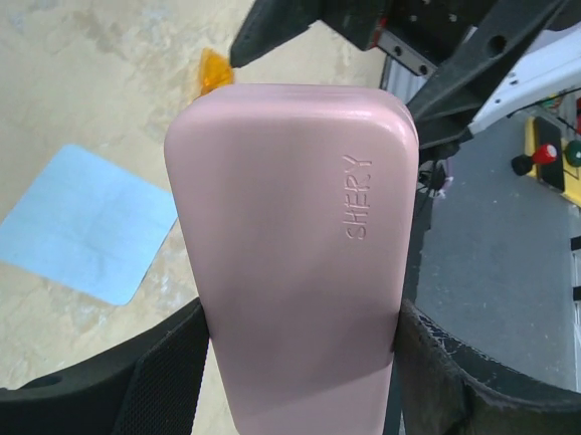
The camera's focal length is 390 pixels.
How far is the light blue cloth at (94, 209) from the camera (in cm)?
41.7
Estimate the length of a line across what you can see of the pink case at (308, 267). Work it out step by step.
Actual span ≈ 6.4 cm
Edges: (191, 264), (404, 270)
Span in the image = √((404 - 191)² + (270 - 264)²) = 213 px
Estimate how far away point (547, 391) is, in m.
0.068
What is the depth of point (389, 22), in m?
0.235
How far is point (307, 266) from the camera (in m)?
0.114
